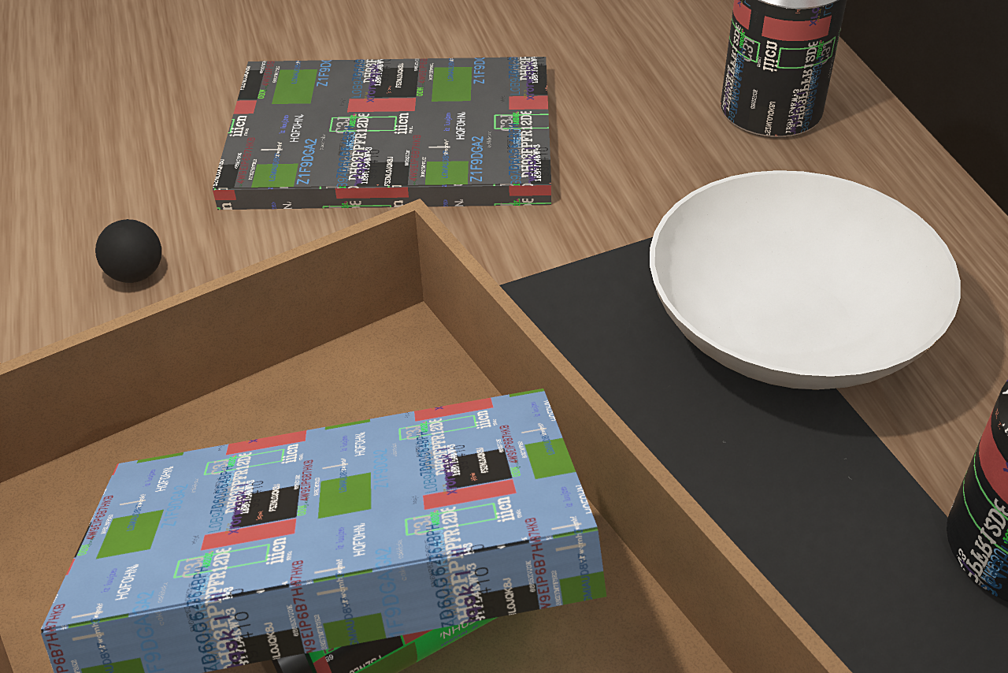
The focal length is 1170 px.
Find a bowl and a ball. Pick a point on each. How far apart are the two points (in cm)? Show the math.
Bowl: pixel (803, 278), depth ≈ 72.8 cm
Ball: pixel (128, 250), depth ≈ 71.7 cm
Offset in the image plane ≈ 41.6 cm
Depth offset = 72.8 − 71.7 = 1.1 cm
Total distance = √(offset in the image plane² + depth offset²) = √(41.6² + 1.1²) = 41.6 cm
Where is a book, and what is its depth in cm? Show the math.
Position in the image: (327, 541)
Edges: (60, 585), (584, 493)
Size in the image = √((584 − 60)² + (585 − 493)²) = 532 px
True size ≈ 20.2 cm
Depth = focal length × true size / size in the image = 1170 × 20.2 / 532 = 44.4 cm
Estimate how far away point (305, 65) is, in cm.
88.5
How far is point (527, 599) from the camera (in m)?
0.434
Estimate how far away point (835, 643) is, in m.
0.557
